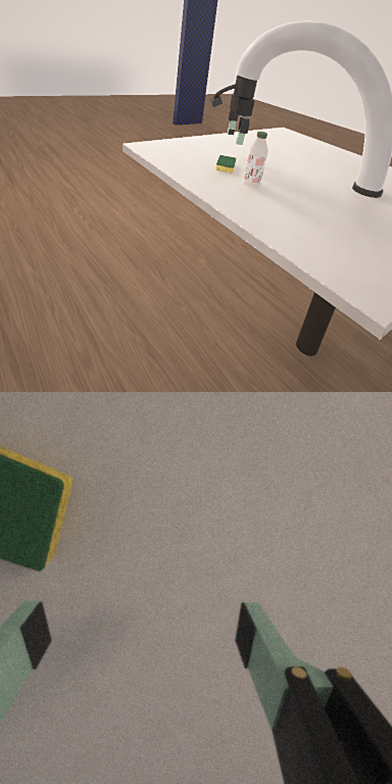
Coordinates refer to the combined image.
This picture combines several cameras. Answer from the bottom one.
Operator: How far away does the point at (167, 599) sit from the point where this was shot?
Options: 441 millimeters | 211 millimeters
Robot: 211 millimeters
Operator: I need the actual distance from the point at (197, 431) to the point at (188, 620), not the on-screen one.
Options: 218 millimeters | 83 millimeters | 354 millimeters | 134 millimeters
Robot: 134 millimeters
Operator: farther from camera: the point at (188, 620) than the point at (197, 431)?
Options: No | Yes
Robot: Yes
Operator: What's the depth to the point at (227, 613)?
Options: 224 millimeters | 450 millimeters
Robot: 224 millimeters
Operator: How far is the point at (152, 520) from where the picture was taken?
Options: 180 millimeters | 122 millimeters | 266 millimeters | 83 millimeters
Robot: 180 millimeters
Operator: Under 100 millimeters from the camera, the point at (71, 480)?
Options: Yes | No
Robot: No
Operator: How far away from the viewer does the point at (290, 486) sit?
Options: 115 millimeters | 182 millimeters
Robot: 182 millimeters
